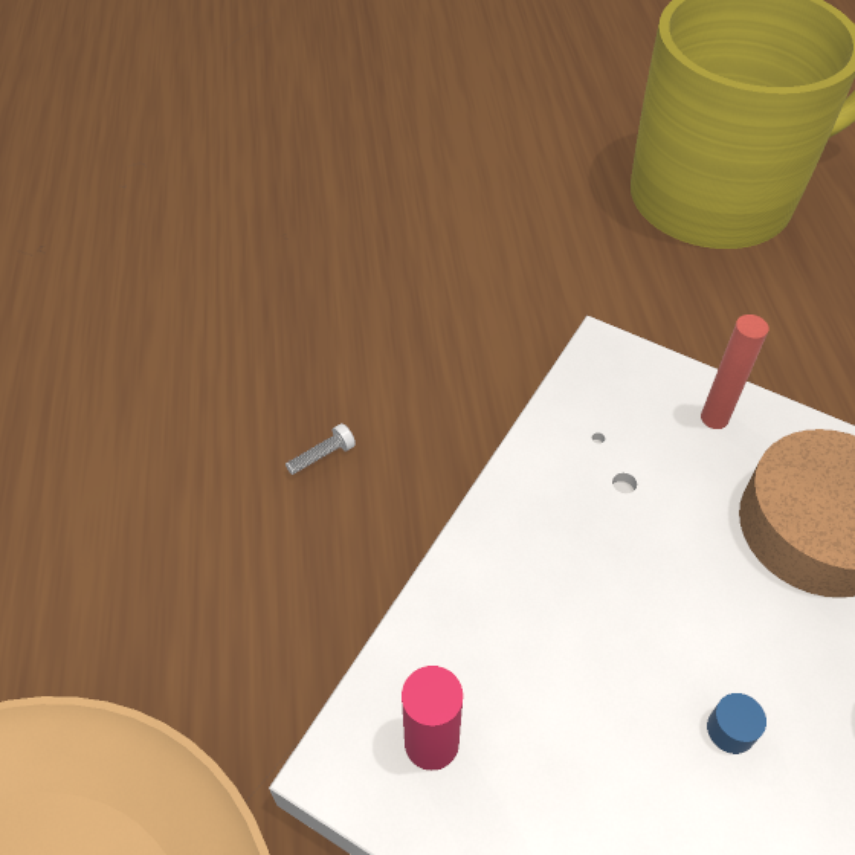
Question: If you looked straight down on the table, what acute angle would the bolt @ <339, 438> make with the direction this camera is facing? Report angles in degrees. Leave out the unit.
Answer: 53

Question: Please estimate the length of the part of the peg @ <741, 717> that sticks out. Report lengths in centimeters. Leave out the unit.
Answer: 1.0

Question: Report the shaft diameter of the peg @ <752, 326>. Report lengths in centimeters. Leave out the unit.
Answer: 1.0

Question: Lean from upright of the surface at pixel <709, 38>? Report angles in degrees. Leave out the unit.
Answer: 1

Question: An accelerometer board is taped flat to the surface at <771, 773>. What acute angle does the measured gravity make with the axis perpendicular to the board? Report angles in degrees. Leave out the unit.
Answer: 0

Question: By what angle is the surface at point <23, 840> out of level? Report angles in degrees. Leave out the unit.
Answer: 0

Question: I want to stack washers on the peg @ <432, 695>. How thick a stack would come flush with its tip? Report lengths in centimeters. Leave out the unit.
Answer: 3.6

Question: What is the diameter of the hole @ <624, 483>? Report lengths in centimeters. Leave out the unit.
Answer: 0.8

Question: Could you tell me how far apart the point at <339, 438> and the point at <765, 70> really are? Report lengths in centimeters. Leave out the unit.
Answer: 24.7

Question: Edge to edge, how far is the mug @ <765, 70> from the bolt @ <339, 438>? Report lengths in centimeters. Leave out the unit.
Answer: 17.0

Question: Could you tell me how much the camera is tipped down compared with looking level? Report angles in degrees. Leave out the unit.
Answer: 54

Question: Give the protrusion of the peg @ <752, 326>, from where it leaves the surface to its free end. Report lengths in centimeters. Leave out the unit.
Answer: 4.7

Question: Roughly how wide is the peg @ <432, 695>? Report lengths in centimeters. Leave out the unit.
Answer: 1.5

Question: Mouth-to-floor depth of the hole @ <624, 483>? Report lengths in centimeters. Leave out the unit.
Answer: 0.5

